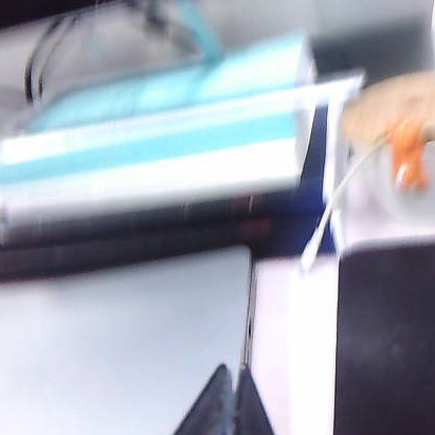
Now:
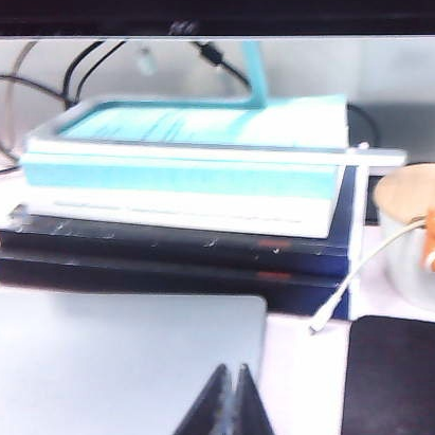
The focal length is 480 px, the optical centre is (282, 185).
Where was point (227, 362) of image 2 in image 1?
[216, 316]
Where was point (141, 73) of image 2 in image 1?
[96, 58]
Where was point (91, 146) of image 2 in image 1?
[50, 135]
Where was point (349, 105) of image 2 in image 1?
[313, 40]
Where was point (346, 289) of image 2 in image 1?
[328, 222]
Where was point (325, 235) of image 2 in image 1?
[297, 173]
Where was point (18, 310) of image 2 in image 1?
[12, 308]
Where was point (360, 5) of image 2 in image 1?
out of view
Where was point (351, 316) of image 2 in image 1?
[339, 248]
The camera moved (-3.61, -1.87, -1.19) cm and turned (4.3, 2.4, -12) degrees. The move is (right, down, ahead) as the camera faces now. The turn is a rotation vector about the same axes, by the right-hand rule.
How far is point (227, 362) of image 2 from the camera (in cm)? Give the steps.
In image 1: (216, 316)
Lens distortion: small
Without the rotation = (216, 316) rotated by (-4.3, -2.4, 12) degrees = (163, 337)
Disparity in x = 163 − 227 = -64 px
Pixels from centre = 163 − 282 = -119 px
Depth = (focal length × move right − pixels from centre × move ahead) / disparity = (480 × (-3.61) − (-119) × (-1.19)) / (-64) = (-1732.8 − 141.61) / (-64) = -1874.41 / (-64) = 29.3 cm
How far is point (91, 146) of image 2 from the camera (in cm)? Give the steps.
In image 1: (50, 135)
Lens distortion: small
Without the rotation = (50, 135) rotated by (-4.3, -2.4, 12) degrees = (39, 121)
Disparity in x = 39 − 91 = -52 px
Pixels from centre = 39 − 282 = -243 px
Depth = (focal length × move right − pixels from centre × move ahead) / disparity = (480 × (-3.61) − (-243) × (-1.19)) / (-52) = (-1732.8 − 289.17) / (-52) = -2021.97 / (-52) = 38.9 cm
